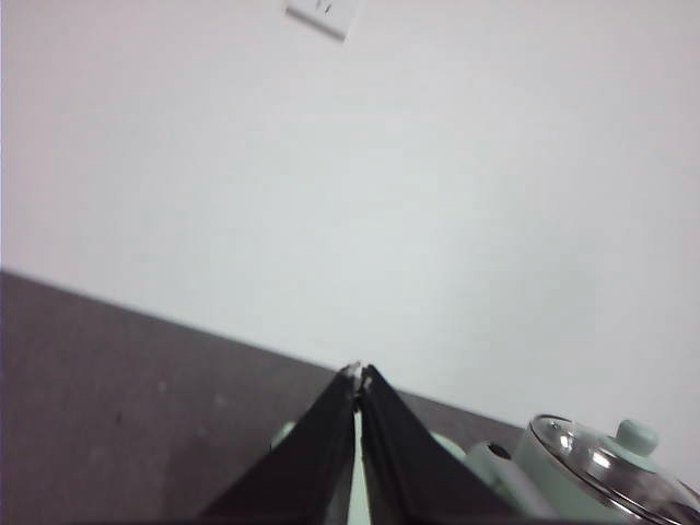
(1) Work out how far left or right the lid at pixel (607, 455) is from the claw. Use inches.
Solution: Around 8.4 inches right.
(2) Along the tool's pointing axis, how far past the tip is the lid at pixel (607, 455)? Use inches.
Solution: Still 9.4 inches.
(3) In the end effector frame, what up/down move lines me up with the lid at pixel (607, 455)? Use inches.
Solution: Go 9.2 inches down.
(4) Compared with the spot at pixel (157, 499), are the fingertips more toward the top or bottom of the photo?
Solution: The fingertips are closer to the top edge than the spot at pixel (157, 499).
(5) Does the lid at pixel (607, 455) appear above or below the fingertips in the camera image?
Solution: In the camera image, the lid at pixel (607, 455) is below the fingertips.
